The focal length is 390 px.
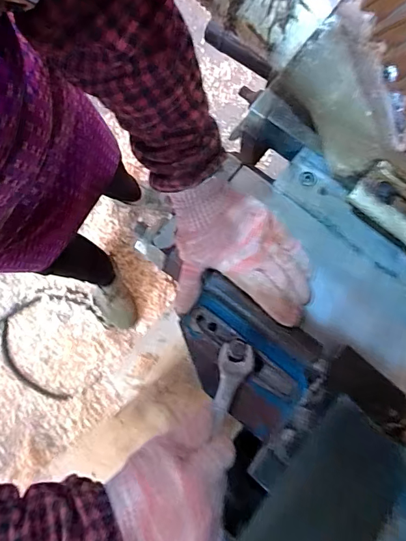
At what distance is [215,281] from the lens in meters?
0.397

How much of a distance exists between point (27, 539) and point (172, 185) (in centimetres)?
28.0

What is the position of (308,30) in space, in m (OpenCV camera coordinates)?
(0.094, -0.215, 0.313)

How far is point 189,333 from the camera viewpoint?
41.9 cm

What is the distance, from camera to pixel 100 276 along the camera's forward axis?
1.208m

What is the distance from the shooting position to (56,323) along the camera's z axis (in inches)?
49.60

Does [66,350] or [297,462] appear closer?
[297,462]

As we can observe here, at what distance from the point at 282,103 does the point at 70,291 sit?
98.8cm

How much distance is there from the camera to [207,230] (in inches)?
15.16

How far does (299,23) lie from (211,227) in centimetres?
20.3

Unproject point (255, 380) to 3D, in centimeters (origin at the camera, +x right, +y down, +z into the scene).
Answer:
(5.3, 10.1, 41.2)

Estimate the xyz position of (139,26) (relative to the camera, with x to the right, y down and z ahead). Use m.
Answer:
(-0.041, -0.161, 0.233)

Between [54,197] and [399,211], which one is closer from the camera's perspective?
[399,211]

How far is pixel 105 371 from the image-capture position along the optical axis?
4.014 ft

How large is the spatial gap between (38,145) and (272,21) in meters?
0.280

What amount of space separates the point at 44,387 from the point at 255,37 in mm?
1180

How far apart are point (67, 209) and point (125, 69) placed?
1.520 ft

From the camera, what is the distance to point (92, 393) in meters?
1.229

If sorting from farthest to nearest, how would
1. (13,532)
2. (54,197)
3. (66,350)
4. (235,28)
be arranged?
1. (66,350)
2. (54,197)
3. (235,28)
4. (13,532)

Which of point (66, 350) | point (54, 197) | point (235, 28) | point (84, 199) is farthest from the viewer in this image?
point (66, 350)

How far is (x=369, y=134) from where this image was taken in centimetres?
32.3

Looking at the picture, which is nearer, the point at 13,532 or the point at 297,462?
the point at 13,532

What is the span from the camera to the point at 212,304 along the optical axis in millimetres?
415
